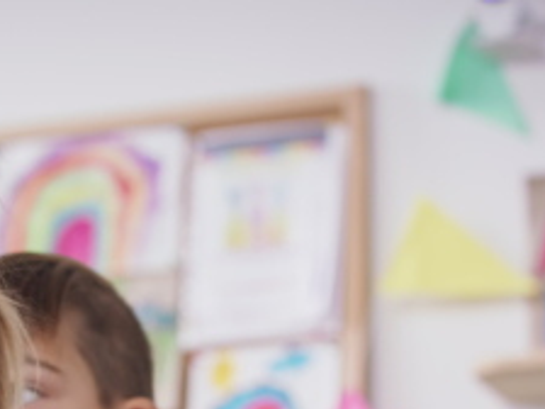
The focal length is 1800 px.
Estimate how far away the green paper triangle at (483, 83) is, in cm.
338.5
